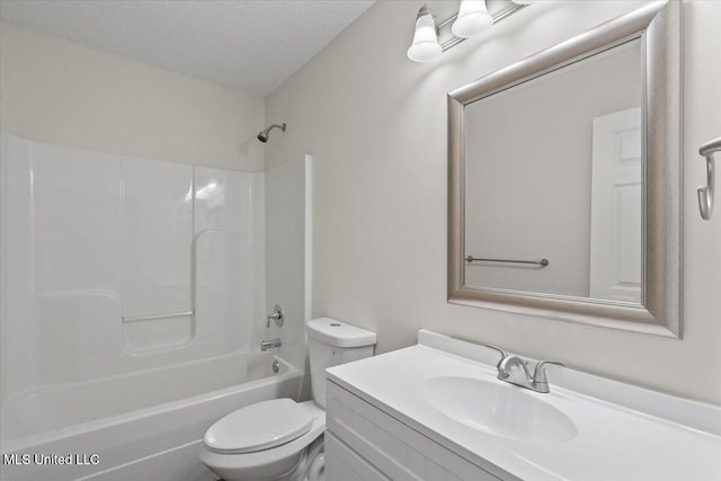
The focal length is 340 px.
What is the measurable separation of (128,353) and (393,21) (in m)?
2.39

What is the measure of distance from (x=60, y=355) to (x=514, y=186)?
2479mm

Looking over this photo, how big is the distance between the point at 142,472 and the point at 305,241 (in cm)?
132

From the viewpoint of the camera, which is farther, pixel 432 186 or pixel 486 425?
pixel 432 186

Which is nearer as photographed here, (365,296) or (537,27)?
(537,27)

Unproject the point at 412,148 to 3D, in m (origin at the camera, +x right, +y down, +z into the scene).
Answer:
(0.22, -0.39, 1.45)

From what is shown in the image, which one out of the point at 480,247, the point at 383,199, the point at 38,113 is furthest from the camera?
the point at 38,113

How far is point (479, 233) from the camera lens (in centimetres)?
124

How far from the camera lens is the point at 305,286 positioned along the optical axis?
210 centimetres

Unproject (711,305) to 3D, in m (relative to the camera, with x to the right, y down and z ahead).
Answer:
(0.77, 0.14, 0.75)

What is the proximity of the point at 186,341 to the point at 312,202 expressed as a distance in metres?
1.30

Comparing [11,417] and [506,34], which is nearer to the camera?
[506,34]

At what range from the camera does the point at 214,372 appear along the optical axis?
2.36 meters

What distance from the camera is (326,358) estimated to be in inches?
66.9

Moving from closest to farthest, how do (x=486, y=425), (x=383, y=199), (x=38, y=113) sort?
(x=486, y=425)
(x=383, y=199)
(x=38, y=113)

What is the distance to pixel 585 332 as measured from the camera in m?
0.94

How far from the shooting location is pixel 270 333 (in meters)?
2.46

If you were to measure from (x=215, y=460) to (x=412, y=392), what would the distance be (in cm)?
87

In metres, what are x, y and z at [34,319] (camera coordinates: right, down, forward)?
(-1.77, 0.43, 1.85)

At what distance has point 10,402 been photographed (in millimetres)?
1719

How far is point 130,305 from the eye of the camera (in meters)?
2.14

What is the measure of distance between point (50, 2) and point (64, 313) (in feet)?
5.27

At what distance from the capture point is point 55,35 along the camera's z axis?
1918 mm
